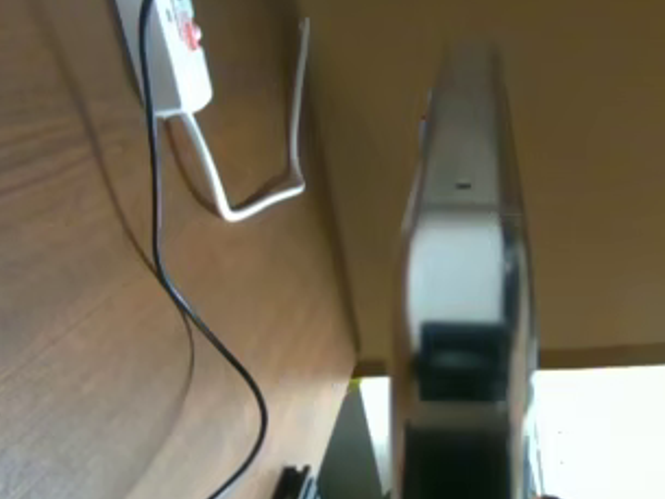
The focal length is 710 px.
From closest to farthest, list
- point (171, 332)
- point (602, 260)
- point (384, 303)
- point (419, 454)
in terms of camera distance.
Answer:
1. point (419, 454)
2. point (171, 332)
3. point (602, 260)
4. point (384, 303)

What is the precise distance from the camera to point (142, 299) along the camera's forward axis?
44.4 cm

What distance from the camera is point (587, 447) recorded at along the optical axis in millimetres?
2807

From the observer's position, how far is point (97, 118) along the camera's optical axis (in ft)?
1.382

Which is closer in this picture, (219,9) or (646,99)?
(219,9)

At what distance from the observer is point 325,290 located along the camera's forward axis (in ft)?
2.723

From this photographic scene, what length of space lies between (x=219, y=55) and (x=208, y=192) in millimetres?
124

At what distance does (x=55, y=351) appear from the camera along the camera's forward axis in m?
0.362

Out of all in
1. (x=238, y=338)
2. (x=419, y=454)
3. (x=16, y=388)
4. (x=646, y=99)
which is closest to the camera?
(x=419, y=454)

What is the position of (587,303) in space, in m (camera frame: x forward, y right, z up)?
(0.853, 0.321, -0.069)

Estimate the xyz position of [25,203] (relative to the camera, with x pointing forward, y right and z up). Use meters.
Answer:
(0.356, -0.137, 0.020)

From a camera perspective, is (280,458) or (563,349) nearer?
(280,458)

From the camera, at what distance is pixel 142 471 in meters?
0.419

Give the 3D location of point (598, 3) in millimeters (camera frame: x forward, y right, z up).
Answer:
(741, 289, 271)

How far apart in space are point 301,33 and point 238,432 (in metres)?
0.482

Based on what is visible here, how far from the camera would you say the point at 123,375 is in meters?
0.415

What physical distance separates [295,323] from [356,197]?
0.769 feet

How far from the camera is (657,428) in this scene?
2.689 metres

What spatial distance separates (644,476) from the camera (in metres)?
2.779

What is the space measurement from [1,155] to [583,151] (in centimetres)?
62.7

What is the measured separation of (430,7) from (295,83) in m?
0.173

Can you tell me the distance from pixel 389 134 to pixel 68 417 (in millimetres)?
561

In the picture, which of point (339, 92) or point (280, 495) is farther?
point (339, 92)
